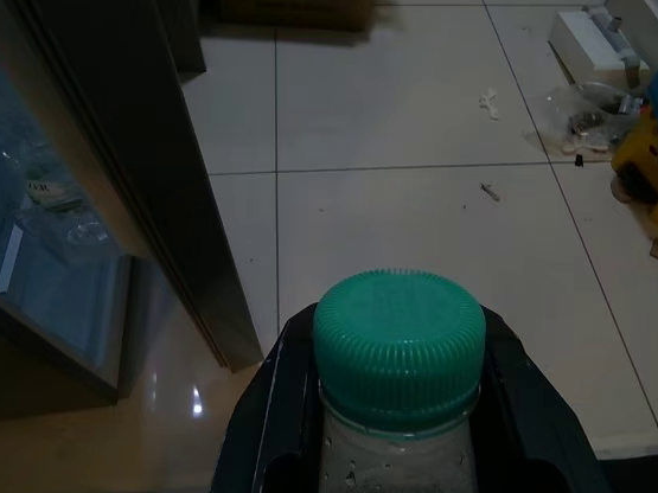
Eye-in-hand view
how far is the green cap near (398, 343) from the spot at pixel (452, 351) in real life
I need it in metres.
0.008 meters
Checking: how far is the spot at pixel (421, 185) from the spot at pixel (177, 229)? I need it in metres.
0.605 meters
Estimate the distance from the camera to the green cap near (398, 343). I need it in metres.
0.063 meters
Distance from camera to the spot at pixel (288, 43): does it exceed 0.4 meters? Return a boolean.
True
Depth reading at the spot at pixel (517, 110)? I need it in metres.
0.915 meters
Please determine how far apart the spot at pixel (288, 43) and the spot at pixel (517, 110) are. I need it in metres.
0.492 meters
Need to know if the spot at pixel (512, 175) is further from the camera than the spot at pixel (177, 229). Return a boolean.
True
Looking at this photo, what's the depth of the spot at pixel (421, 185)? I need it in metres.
0.840 meters
